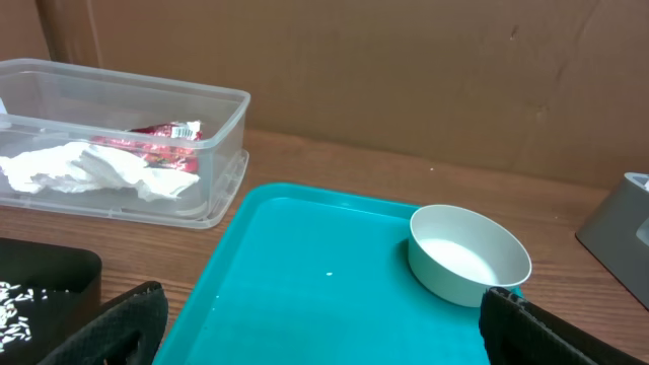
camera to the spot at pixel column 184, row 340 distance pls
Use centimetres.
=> 24.0 centimeters
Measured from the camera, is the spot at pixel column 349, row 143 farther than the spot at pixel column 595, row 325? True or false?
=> true
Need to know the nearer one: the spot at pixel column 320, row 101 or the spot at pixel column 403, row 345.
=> the spot at pixel column 403, row 345
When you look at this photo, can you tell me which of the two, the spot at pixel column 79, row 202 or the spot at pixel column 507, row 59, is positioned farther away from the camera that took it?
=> the spot at pixel column 507, row 59
